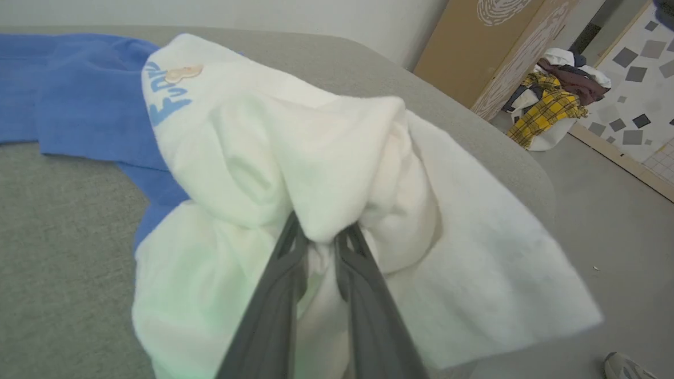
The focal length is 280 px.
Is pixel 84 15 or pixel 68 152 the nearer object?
pixel 68 152

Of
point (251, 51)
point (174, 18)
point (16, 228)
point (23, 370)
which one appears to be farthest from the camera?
point (174, 18)

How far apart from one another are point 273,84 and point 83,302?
0.134 meters

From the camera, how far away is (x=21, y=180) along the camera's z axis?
0.131 metres

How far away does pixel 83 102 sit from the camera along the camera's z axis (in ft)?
0.543

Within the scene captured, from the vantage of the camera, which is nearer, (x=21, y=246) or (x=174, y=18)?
(x=21, y=246)

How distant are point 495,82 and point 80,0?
3.487 ft

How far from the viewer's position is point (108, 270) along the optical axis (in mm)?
122

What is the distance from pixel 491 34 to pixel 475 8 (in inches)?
3.71

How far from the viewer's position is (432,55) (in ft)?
3.243

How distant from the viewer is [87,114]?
16.2cm

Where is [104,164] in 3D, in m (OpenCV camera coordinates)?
(-0.133, -0.014, 0.153)

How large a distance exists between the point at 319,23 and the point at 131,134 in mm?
631

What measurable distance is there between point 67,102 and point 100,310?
0.137 m

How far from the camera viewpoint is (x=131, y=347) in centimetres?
11.1

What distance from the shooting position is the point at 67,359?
100mm

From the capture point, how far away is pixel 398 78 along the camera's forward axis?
47.3 centimetres

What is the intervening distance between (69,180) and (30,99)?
0.264 ft

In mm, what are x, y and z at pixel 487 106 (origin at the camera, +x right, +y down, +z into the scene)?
(580, -321, 1072)

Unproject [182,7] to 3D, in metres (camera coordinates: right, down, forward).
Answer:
(-0.274, -0.323, 0.464)

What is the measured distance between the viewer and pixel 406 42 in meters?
0.935

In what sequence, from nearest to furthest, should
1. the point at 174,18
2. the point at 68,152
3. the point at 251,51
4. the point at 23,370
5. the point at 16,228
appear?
the point at 23,370
the point at 16,228
the point at 68,152
the point at 251,51
the point at 174,18

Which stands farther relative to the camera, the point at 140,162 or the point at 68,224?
the point at 140,162
